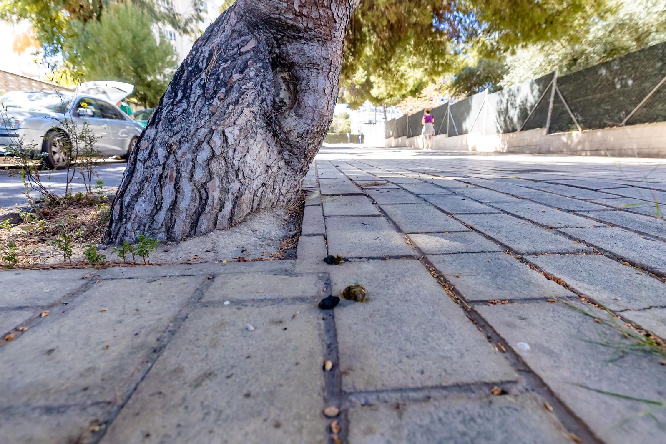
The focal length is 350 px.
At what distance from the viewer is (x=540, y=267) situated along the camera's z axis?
4.83ft

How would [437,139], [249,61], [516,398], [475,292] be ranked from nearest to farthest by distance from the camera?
1. [516,398]
2. [475,292]
3. [249,61]
4. [437,139]

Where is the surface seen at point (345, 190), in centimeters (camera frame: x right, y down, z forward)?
(14, -34, 368)

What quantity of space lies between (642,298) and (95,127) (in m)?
8.73

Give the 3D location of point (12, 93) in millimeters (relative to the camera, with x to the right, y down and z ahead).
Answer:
(-6045, -2430, 6924)

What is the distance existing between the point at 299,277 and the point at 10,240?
1.95 m

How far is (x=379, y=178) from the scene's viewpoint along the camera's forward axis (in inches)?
188

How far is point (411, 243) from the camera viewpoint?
6.13ft

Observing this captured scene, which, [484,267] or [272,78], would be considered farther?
[272,78]

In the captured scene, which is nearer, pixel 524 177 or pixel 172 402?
pixel 172 402

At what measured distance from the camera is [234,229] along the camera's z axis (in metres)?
2.19

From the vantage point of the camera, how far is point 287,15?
2158 mm

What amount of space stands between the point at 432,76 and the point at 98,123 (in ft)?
27.7

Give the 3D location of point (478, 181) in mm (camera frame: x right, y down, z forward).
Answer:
(1831, -501, 4273)

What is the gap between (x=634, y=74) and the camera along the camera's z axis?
307 inches

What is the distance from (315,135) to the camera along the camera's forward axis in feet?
8.61

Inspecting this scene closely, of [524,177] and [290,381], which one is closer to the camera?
[290,381]

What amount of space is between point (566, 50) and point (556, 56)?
0.49 m

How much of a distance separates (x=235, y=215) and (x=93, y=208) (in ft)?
4.86

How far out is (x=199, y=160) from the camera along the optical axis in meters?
2.09

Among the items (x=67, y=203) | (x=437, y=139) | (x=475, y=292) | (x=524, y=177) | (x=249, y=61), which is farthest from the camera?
(x=437, y=139)

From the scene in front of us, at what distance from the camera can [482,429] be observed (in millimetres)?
660

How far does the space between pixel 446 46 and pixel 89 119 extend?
8138mm
